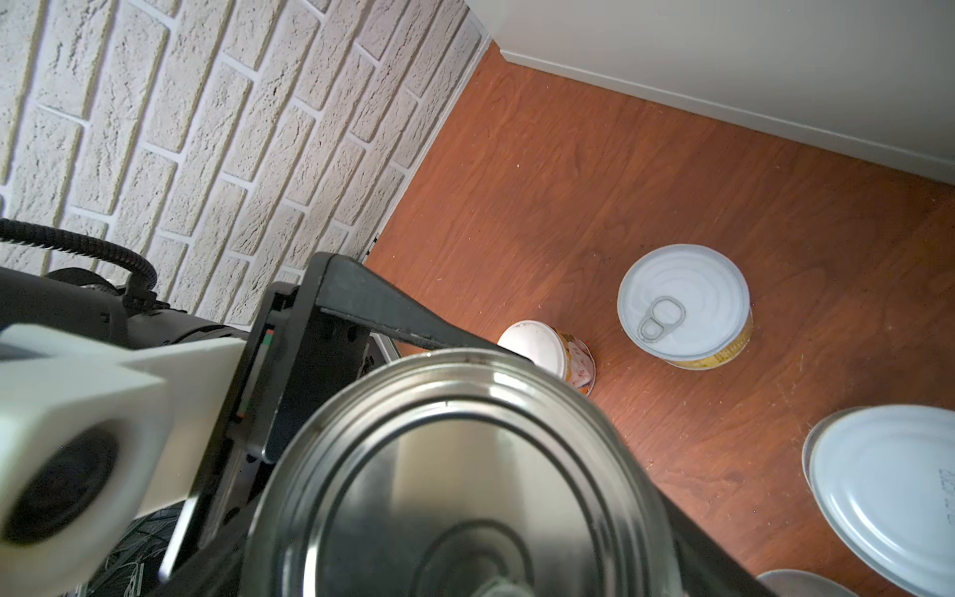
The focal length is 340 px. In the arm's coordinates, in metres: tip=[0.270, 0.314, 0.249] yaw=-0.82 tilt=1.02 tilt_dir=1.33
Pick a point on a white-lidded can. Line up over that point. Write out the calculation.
White-lidded can: pixel (684, 314)
Spot straight below the gripper: (453, 482)
Offset right in the image ≈ 0.042 m
Offset up in the image ≈ 0.073 m
Image right, in the arm's axes = (cos(yaw), sin(yaw)) = (cos(-0.82), sin(-0.82)) = (0.682, -0.731)
Image up, in the arm's axes = (-sin(yaw), cos(yaw)) = (0.731, 0.682)
Move = offset right * image right + offset up * image up = 0.042 * (0.682, -0.731) + 0.073 * (0.731, 0.682) = (0.082, 0.019) m
New position = tip + move = (0.270, 0.314) + (0.082, 0.019) = (0.352, 0.333) m
Length of the move = sqrt(0.082^2 + 0.019^2) = 0.084 m
Lined up before moving (within 0.02 m)? 0.084 >= 0.02, so no
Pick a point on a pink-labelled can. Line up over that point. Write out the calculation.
Pink-labelled can: pixel (558, 353)
Spot straight below the gripper: (453, 482)
Offset right in the image ≈ -0.043 m, after correcting for the viewing angle (in raw pixels, the point is right of the landing spot)
Offset up in the image ≈ 0.057 m
Image right, in the arm's axes = (cos(yaw), sin(yaw)) = (cos(-0.82), sin(-0.82)) = (0.682, -0.731)
Image up, in the arm's axes = (-sin(yaw), cos(yaw)) = (0.731, 0.682)
Move = offset right * image right + offset up * image up = -0.043 * (0.682, -0.731) + 0.057 * (0.731, 0.682) = (0.012, 0.070) m
New position = tip + move = (0.270, 0.314) + (0.012, 0.070) = (0.282, 0.384) m
Length of the move = sqrt(0.012^2 + 0.070^2) = 0.071 m
Lined up before moving (within 0.02 m)? 0.071 >= 0.02, so no
